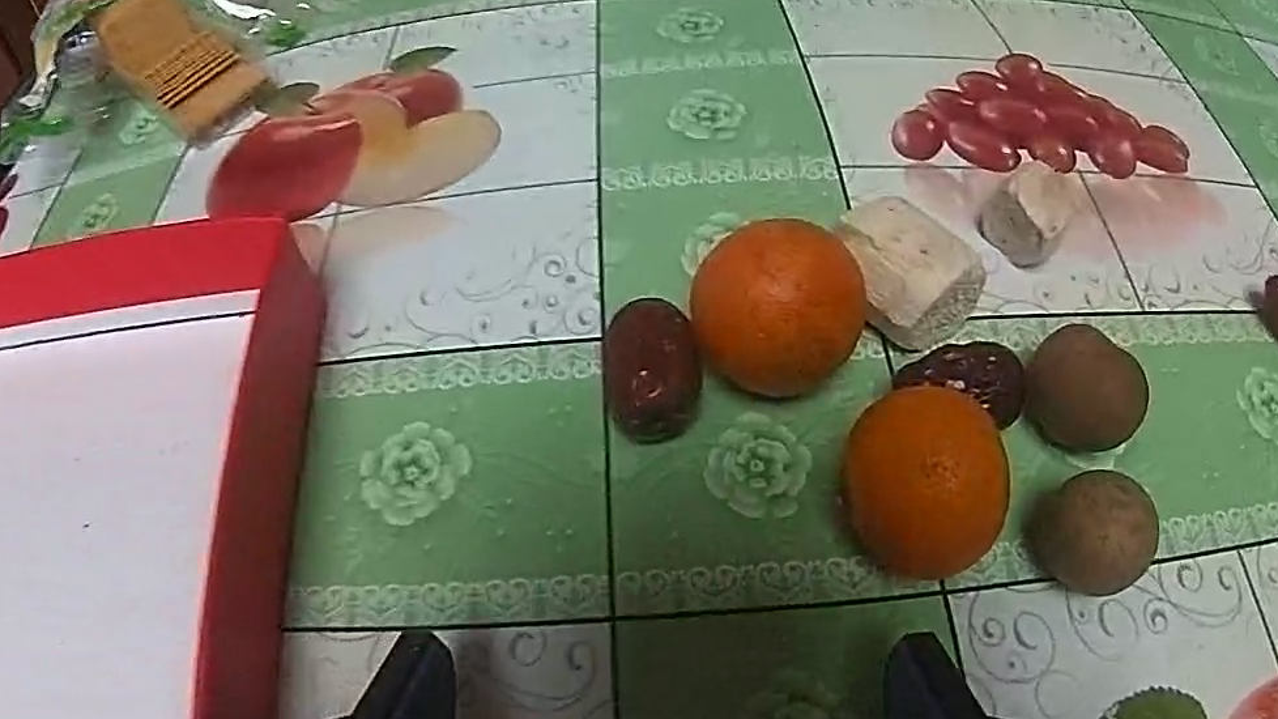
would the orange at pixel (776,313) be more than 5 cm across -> no
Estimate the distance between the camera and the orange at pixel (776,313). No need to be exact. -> about 14 cm
